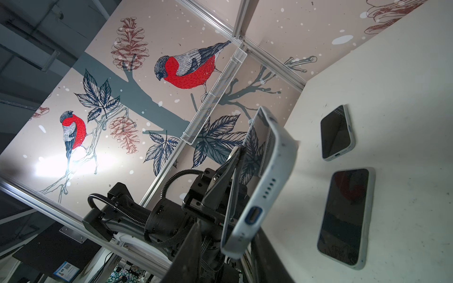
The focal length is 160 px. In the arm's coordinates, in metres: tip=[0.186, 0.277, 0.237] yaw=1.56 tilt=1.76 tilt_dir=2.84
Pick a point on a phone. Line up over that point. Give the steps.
Phone: at (343, 234)
Where the gripper would land: (227, 231)
Gap right in the picture ≈ 0.018 m
Gap up in the picture ≈ 0.148 m
Picture right, in the arm's axes = (cos(yaw), sin(yaw)) = (cos(1.56), sin(1.56)) = (0.011, 1.000)
Picture up, in the arm's axes = (-sin(yaw), cos(yaw)) = (-1.000, 0.011)
Move = gap right · picture right + gap up · picture up = 0.018 · (0.011, 1.000) + 0.148 · (-1.000, 0.011) = (-0.148, 0.020) m
New position = tip + move = (0.186, 0.277) + (-0.148, 0.020) = (0.038, 0.297) m
Length of the move = √((-0.148)² + 0.020²) = 0.149 m
Lined up to begin with (within 0.02 m)? 0.149 ≥ 0.02, so no
